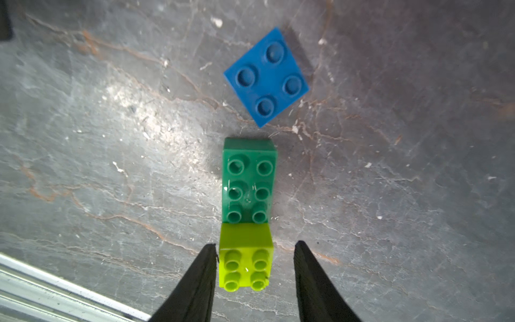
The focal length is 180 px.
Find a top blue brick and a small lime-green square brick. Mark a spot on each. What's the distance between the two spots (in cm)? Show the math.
Top blue brick: pixel (265, 78), depth ≈ 8.7 cm
Small lime-green square brick: pixel (245, 238), depth ≈ 10.6 cm
Offset across the image ≈ 8.1 cm
Depth offset = 10.6 - 8.7 = 1.9 cm
Total distance = √(offset across the image² + depth offset²) = √(8.1² + 1.9²) = 8.3 cm
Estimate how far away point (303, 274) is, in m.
0.08
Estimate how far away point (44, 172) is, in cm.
11.5
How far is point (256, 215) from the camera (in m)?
0.11
